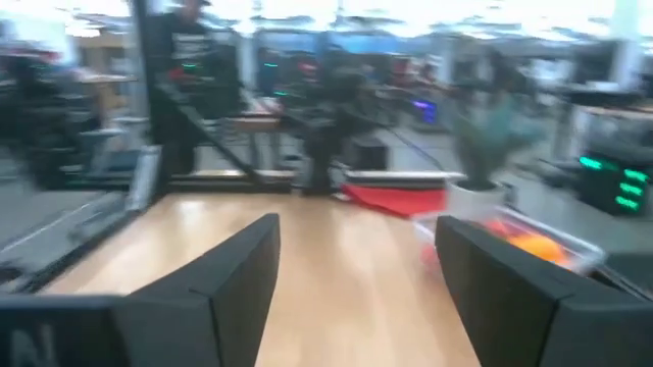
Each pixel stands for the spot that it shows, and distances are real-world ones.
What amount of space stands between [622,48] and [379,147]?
2911 mm

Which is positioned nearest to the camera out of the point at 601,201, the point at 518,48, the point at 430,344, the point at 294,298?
the point at 430,344

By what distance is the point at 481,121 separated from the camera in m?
0.620

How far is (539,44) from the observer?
3922 millimetres

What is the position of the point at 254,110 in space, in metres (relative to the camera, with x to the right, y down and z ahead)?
(-0.461, -0.450, 2.159)

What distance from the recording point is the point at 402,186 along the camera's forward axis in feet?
2.525

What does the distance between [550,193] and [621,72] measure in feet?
4.838

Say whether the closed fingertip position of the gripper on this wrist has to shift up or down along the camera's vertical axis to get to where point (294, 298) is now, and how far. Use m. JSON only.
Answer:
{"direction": "down", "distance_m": 0.127}

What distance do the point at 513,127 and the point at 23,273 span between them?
715 millimetres

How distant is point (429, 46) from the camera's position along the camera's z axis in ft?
14.487

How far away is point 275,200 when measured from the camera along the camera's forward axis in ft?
2.347

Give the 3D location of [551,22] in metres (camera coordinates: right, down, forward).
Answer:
(2.621, -1.814, 3.793)

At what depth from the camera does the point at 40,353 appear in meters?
0.037

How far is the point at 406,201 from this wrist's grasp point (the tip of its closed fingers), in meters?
0.603

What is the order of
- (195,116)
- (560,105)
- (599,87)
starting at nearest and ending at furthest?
1. (195,116)
2. (599,87)
3. (560,105)

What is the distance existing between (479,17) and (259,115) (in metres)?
3.600

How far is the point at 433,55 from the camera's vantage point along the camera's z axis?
444.4cm

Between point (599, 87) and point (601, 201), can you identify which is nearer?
point (601, 201)

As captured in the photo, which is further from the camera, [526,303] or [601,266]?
[601,266]

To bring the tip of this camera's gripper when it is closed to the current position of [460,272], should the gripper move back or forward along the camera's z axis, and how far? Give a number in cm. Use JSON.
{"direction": "back", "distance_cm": 1.9}

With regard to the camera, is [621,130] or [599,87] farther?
[599,87]

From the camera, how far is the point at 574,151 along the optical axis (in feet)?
11.387

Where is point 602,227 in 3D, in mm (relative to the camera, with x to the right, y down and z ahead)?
(2101, 367, 2482)

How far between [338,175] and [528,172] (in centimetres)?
375.3

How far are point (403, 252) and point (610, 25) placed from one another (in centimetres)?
447.7

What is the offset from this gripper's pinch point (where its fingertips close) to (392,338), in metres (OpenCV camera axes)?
(0.059, 0.147, 0.232)

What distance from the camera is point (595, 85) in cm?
339.4
